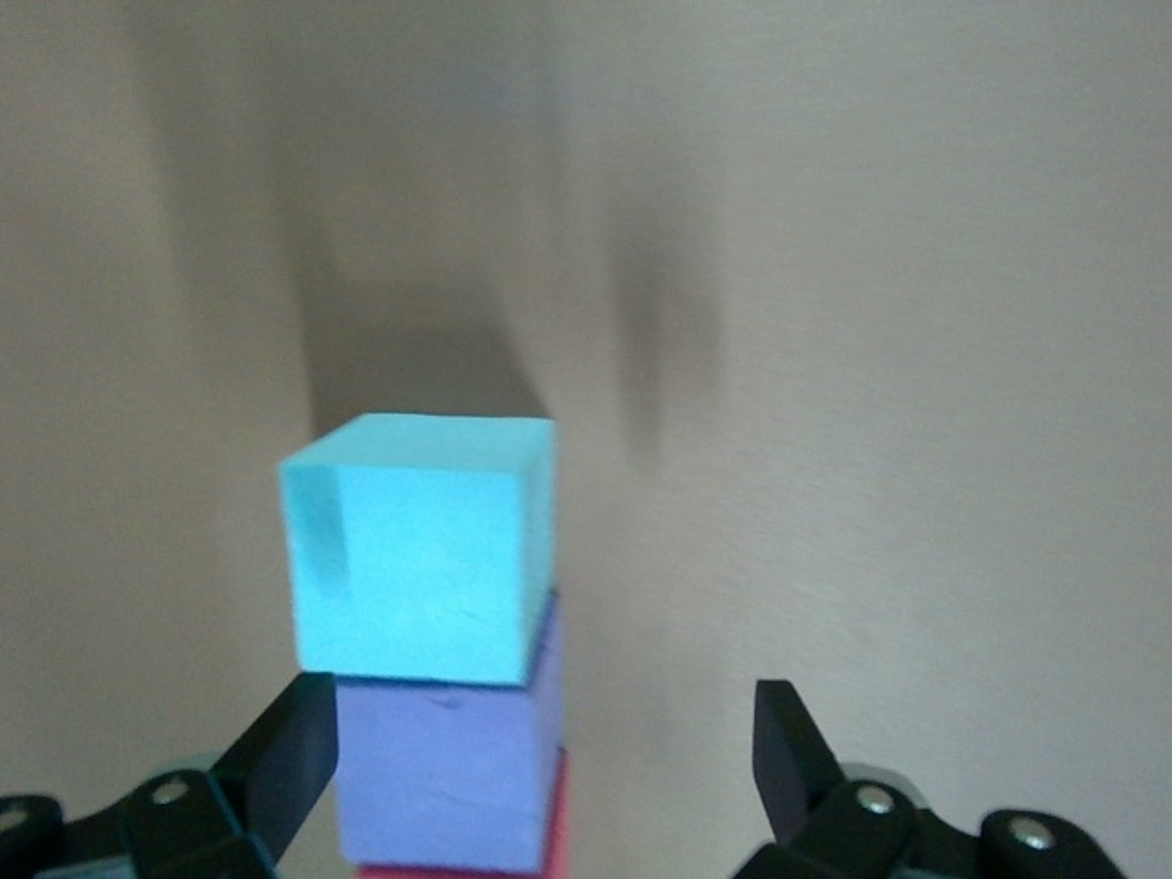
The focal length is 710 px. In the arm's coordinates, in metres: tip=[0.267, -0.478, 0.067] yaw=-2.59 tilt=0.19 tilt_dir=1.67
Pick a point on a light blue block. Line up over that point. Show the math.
Light blue block: pixel (427, 544)
Spot straight below the gripper: (579, 575)
Offset right in the image ~ -0.030 m
Offset up in the image ~ 0.036 m
Image right, in the arm's axes = (cos(yaw), sin(yaw)) = (cos(-2.59), sin(-2.59)) = (-0.852, -0.524)
Image up, in the arm's axes = (-sin(yaw), cos(yaw)) = (0.524, -0.852)
Move = offset right * image right + offset up * image up = -0.030 * (-0.852, -0.524) + 0.036 * (0.524, -0.852) = (0.044, -0.015) m
New position = tip + move = (0.267, -0.478) + (0.044, -0.015) = (0.311, -0.493) m
Distance to move = sqrt(0.044**2 + (-0.015)**2) = 0.046 m
Lined up before the move (within 0.02 m)? 0.046 >= 0.02, so no
